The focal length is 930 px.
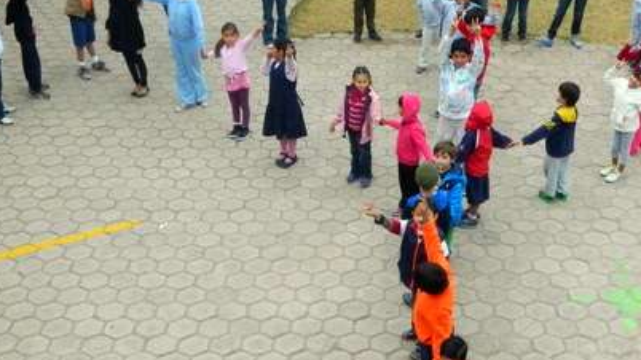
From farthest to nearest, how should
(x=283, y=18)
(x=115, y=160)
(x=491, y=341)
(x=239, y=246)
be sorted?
(x=283, y=18) → (x=115, y=160) → (x=239, y=246) → (x=491, y=341)

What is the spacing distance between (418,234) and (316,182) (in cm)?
339

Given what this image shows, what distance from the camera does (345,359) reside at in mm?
7579

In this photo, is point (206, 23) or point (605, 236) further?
point (206, 23)

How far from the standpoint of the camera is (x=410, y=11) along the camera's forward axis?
14.8 meters

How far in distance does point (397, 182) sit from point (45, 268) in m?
3.73

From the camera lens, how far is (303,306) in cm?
824

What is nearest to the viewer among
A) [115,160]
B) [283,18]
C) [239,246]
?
[239,246]

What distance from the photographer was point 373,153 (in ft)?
35.2

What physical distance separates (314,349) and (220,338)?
0.82m

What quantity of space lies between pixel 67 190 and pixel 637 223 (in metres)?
6.02

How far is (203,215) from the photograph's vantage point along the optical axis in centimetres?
968

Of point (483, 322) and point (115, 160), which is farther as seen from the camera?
point (115, 160)

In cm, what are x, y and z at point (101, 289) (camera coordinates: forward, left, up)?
(860, 201, -101)

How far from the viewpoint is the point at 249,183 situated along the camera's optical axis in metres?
10.2

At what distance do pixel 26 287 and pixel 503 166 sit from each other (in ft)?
17.1

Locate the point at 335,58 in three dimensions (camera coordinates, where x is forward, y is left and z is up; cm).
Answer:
(1325, -22, 171)

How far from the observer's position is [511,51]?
43.8 ft

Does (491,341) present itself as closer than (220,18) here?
Yes

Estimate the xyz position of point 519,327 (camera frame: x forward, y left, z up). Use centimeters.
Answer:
(788, -172, -127)

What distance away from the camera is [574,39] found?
13.5m

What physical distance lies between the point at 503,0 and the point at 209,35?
4864 mm

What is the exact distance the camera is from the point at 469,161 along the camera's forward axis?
29.0 feet
